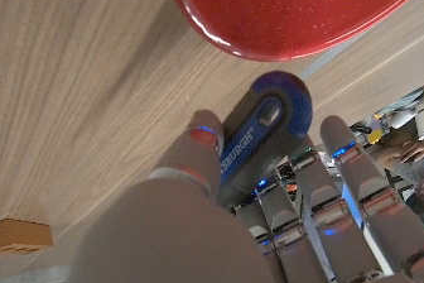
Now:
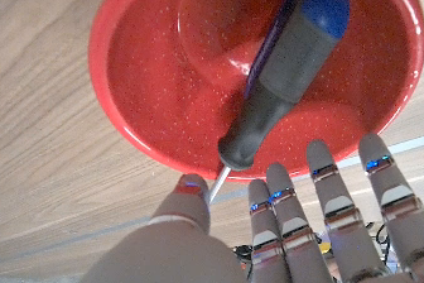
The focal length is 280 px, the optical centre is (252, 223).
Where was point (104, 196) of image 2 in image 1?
[146, 145]
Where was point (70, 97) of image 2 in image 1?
[78, 20]
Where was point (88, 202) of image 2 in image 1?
[134, 158]
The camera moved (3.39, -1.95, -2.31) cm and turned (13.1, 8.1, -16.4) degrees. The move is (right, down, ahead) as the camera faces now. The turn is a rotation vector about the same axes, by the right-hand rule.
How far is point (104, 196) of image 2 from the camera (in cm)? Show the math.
In image 1: (146, 145)
Lens distortion: small, but non-square pixels can throw off triangulation
Estimated depth ≈ 37.7 cm
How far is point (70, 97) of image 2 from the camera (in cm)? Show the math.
In image 1: (78, 20)
Lens distortion: small, but non-square pixels can throw off triangulation
Estimated depth ≈ 21.1 cm
